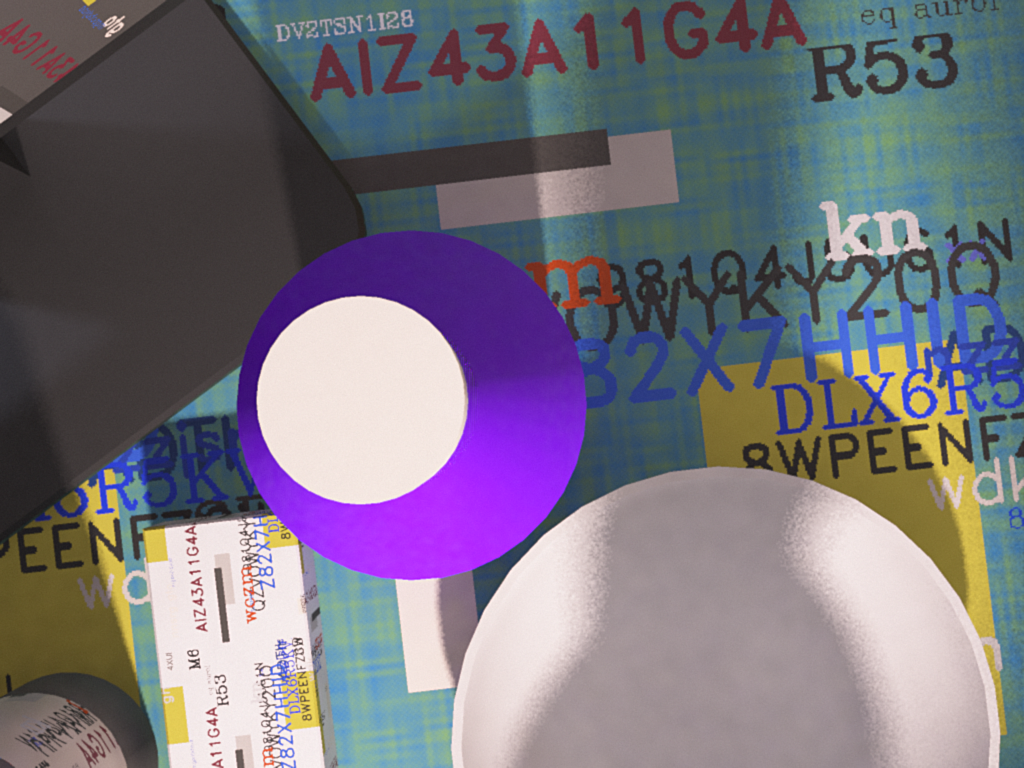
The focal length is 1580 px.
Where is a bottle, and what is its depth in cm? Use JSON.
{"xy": [405, 404], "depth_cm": 22.8}
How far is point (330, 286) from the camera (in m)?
0.321
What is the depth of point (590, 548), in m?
0.506
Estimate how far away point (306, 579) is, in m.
0.504
